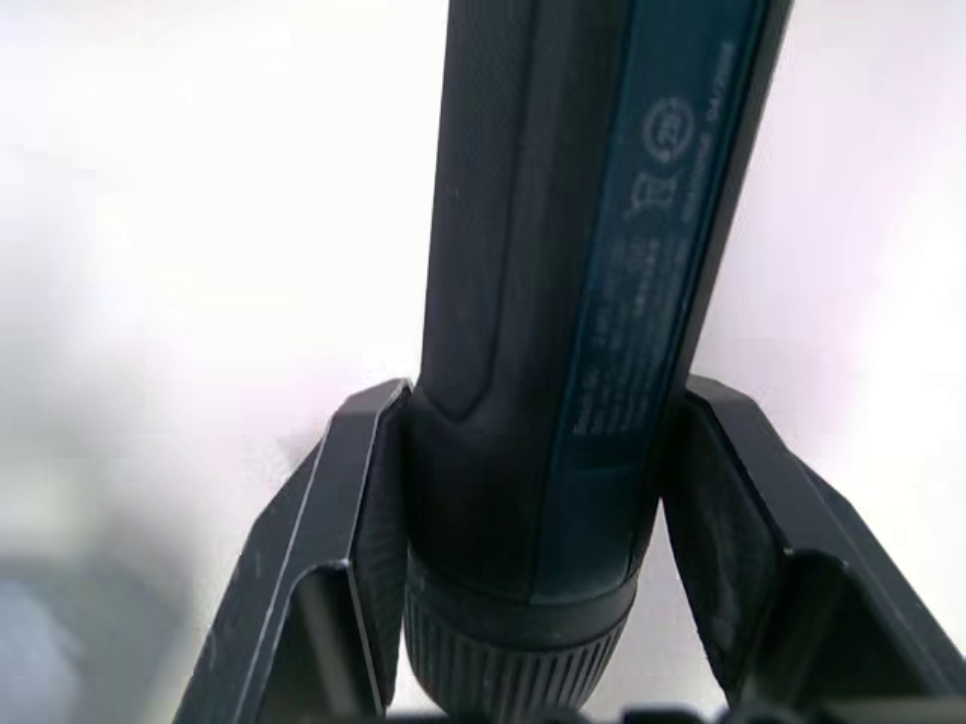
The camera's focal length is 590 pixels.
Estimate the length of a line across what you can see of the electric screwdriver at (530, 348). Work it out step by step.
Actual span ≈ 3.2 cm
Opposite edges: (424, 338), (689, 365)
Span in pixels = √((689 − 424)² + (365 − 338)²) = 266 px
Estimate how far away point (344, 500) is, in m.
0.064
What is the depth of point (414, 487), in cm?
8.1
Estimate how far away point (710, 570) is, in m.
0.071
